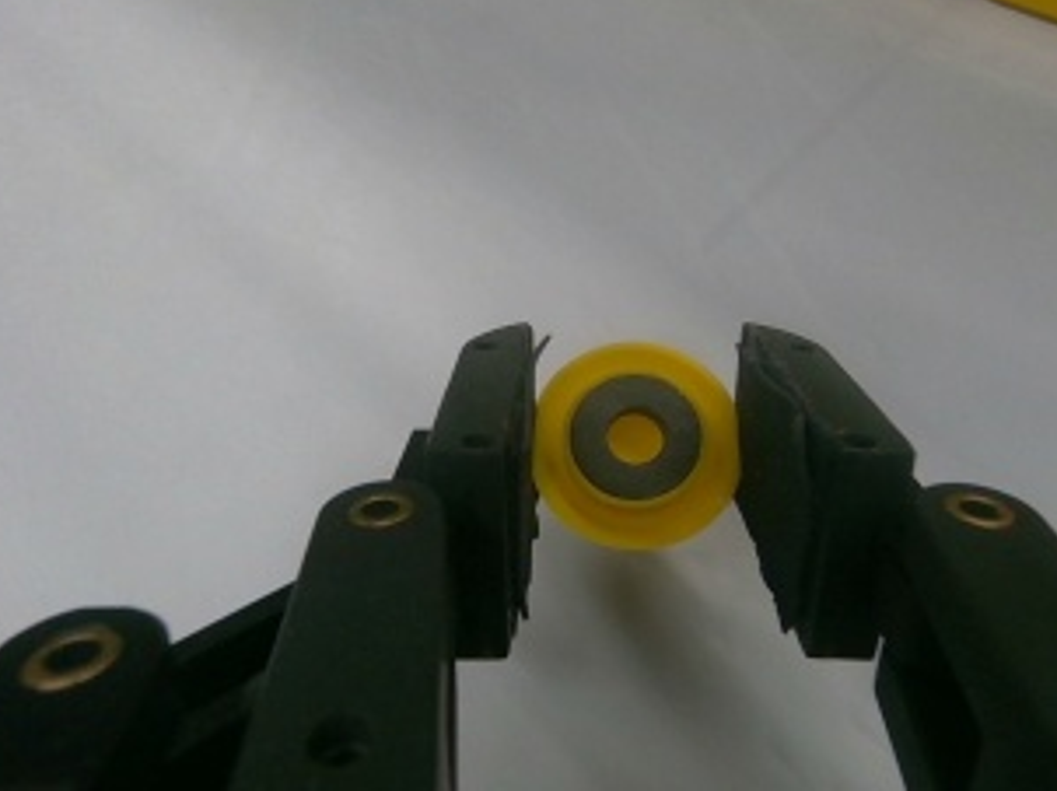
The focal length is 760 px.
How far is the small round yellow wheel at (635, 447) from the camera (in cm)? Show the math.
Actual size ≈ 2.4 cm
Opposite edges: (635, 344), (635, 547)
Size in the image = 547 - 344 = 203 px
Distance from the camera = focal length * actual size / size in the image = 760 * 2.4 / 203 = 9.0 cm
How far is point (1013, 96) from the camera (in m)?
0.19
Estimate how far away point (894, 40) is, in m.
0.20
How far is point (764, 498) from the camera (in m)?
0.09
